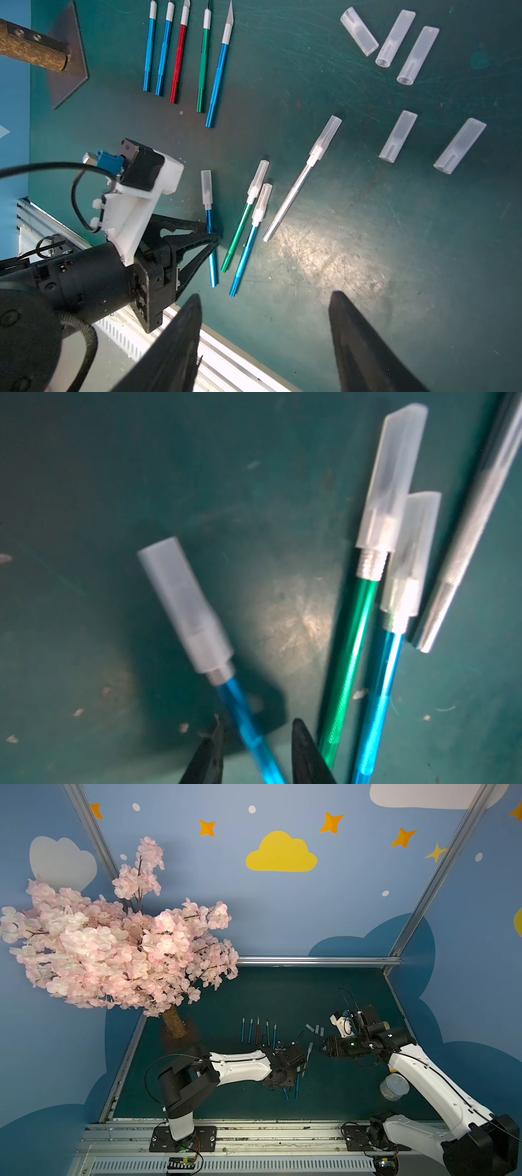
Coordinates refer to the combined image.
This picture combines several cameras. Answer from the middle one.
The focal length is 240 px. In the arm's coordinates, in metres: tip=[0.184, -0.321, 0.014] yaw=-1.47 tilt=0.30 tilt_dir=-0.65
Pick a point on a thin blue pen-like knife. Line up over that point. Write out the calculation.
Thin blue pen-like knife: pixel (235, 703)
Spot straight below the gripper: (258, 720)
Offset right in the picture ≈ -0.008 m
Offset up in the picture ≈ 0.009 m
Picture right, in the arm's axes = (cos(yaw), sin(yaw)) = (cos(-1.47), sin(-1.47)) = (0.101, -0.995)
Picture up, in the arm's axes = (-sin(yaw), cos(yaw)) = (0.995, 0.101)
Move = offset right × picture right + offset up × picture up = -0.008 × (0.101, -0.995) + 0.009 × (0.995, 0.101) = (0.008, 0.009) m
Goal = tip + move = (0.184, -0.321) + (0.008, 0.009) = (0.192, -0.312) m
Length of the move = √(0.008² + 0.009²) = 0.012 m
Lined up before the move (within 0.02 m)? 0.012 < 0.02, so yes
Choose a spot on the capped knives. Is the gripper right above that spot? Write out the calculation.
Capped knives: pixel (349, 654)
Spot straight below the gripper: (258, 720)
Offset right in the picture ≈ 0.037 m
Offset up in the picture ≈ 0.024 m
Picture right, in the arm's axes = (cos(yaw), sin(yaw)) = (cos(-1.47), sin(-1.47)) = (0.101, -0.995)
Picture up, in the arm's axes = (-sin(yaw), cos(yaw)) = (0.995, 0.101)
Move = offset right × picture right + offset up × picture up = 0.037 × (0.101, -0.995) + 0.024 × (0.995, 0.101) = (0.028, -0.034) m
Goal = tip + move = (0.184, -0.321) + (0.028, -0.034) = (0.212, -0.355) m
Length of the move = √(0.028² + (-0.034)²) = 0.044 m
Lined up (within 0.02 m)? 0.044 ≥ 0.02, so no
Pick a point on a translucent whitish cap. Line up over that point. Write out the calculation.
Translucent whitish cap: pixel (184, 606)
Spot straight below the gripper: (258, 720)
Offset right in the picture ≈ -0.025 m
Offset up in the picture ≈ 0.046 m
Picture right, in the arm's axes = (cos(yaw), sin(yaw)) = (cos(-1.47), sin(-1.47)) = (0.101, -0.995)
Picture up, in the arm's axes = (-sin(yaw), cos(yaw)) = (0.995, 0.101)
Move = offset right × picture right + offset up × picture up = -0.025 × (0.101, -0.995) + 0.046 × (0.995, 0.101) = (0.043, 0.030) m
Goal = tip + move = (0.184, -0.321) + (0.043, 0.030) = (0.227, -0.291) m
Length of the move = √(0.043² + 0.030²) = 0.052 m
Lined up before the move (within 0.02 m)? 0.052 ≥ 0.02, so no
